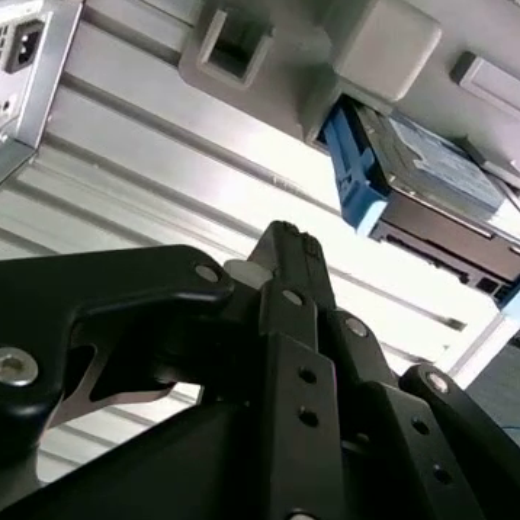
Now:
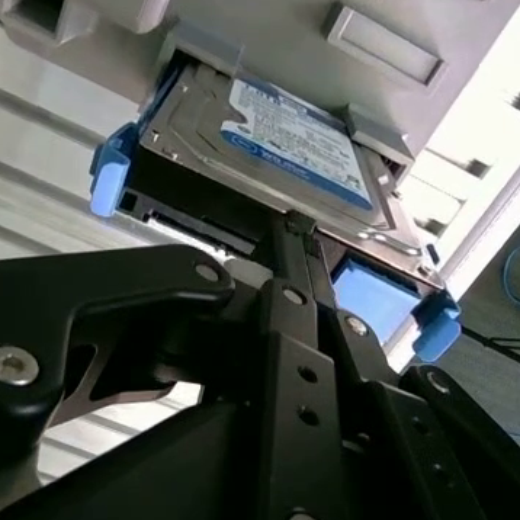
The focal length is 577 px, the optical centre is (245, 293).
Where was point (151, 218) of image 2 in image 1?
[384, 240]
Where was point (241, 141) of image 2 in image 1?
[432, 177]
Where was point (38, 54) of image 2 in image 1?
[206, 91]
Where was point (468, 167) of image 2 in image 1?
out of view
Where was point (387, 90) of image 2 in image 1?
[502, 125]
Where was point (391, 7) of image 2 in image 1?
[512, 56]
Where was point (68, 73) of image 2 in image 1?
[227, 107]
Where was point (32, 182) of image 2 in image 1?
[181, 199]
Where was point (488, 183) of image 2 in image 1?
out of view
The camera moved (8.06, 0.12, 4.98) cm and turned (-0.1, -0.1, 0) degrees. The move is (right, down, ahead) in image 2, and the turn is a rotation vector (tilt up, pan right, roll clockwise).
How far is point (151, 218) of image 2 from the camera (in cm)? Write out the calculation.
Same point in image 1: (384, 240)
Lens distortion: small
With the camera's turn undone = (384, 240) rotated by (0.1, 0.1, 0) degrees = (385, 239)
Parallax in x = 385 - 151 = 234 px
Pixels from centre = 385 - 245 = 140 px
Depth = (focal length · move right - pixels from centre · move ahead) / parallax = (577 · 8.06 - 140 · 4.98) / 234 = (4650.62 - 697.2) / 234 = 3953.42 / 234 = 16.9 cm
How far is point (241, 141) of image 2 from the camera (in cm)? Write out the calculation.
Same point in image 1: (432, 177)
Lens distortion: small
With the camera's turn undone = (432, 177) rotated by (0.1, 0.1, 0) degrees = (433, 176)
Parallax in x = 433 - 241 = 192 px
Pixels from centre = 433 - 245 = 188 px
Depth = (focal length · move right - pixels from centre · move ahead) / parallax = (577 · 8.06 - 188 · 4.98) / 192 = (4650.62 - 936.24) / 192 = 3714.38 / 192 = 19.3 cm
